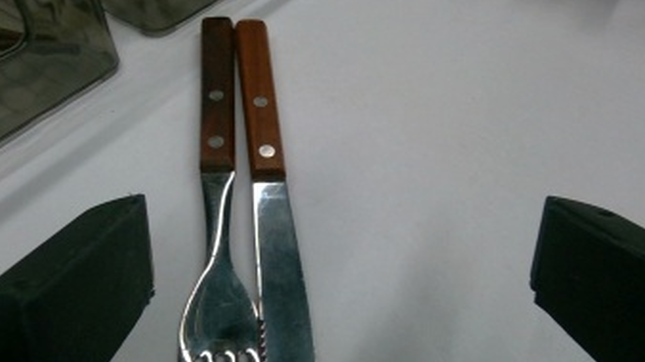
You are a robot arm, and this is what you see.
Q: How far does the camera sit from the wooden handle at (268, 166), in centimeters?
A: ~15 cm
Q: How far into the scene is the fork at (220, 328), counting from the camera, in centimeters?
A: ~12 cm
